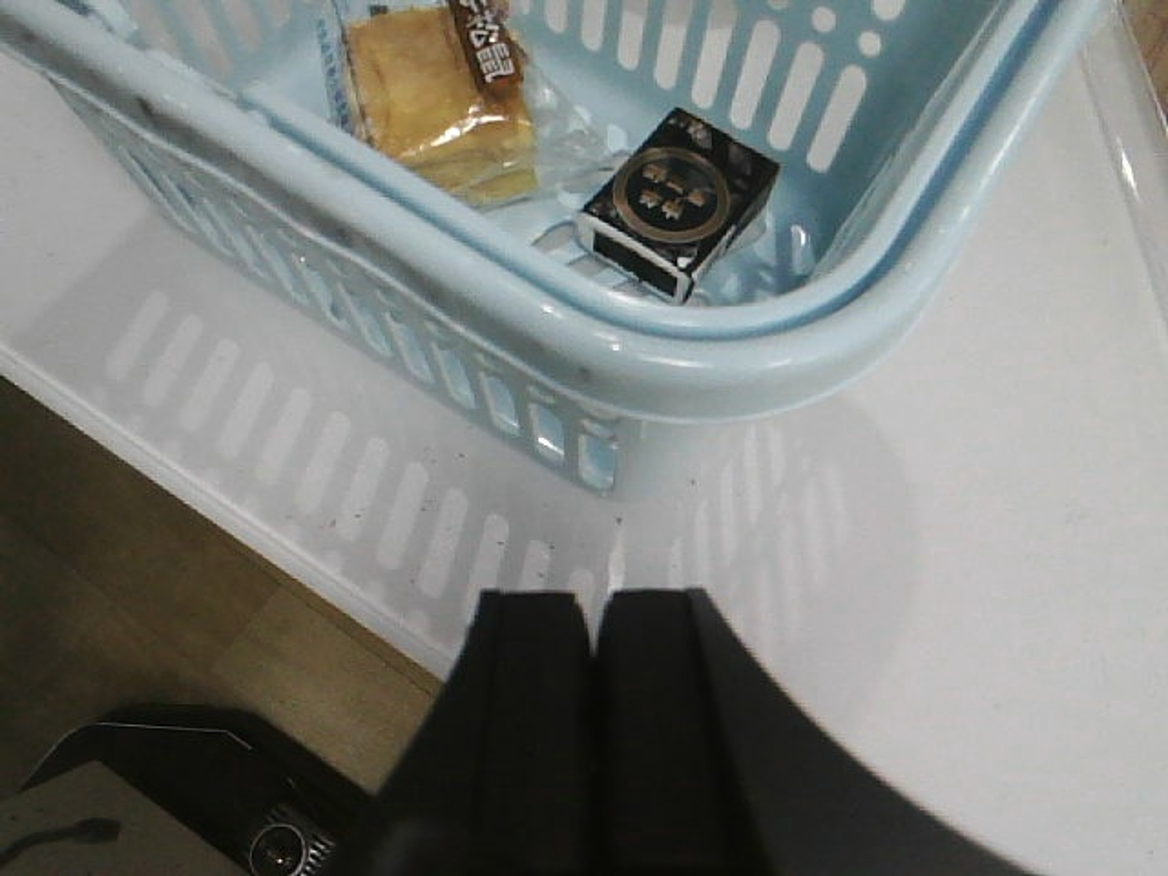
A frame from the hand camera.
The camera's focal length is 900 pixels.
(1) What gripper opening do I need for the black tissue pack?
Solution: 7.4 cm.
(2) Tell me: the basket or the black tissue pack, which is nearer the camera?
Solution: The basket.
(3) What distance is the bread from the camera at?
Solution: 35.3 cm.
